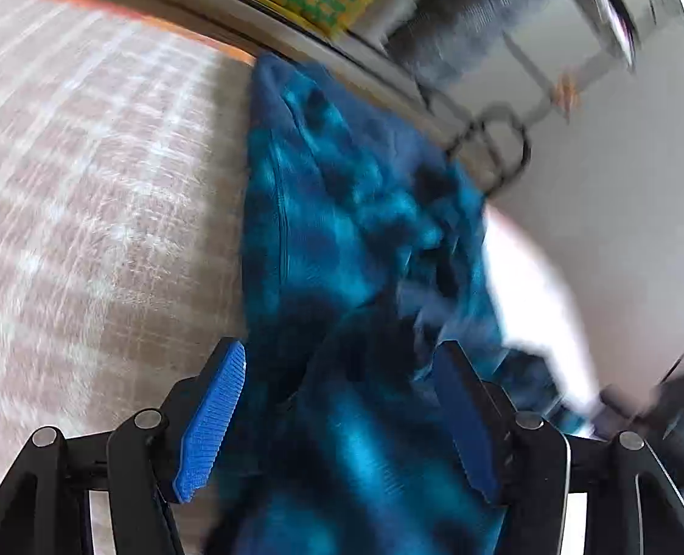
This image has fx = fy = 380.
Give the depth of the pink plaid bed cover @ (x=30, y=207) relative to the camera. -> 167 mm
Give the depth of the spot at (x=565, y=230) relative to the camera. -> 1269 mm
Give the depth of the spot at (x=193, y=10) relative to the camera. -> 852 mm
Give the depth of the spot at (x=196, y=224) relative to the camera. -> 242 mm
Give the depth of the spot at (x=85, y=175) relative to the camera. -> 199 mm
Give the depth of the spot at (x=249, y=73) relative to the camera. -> 355 mm
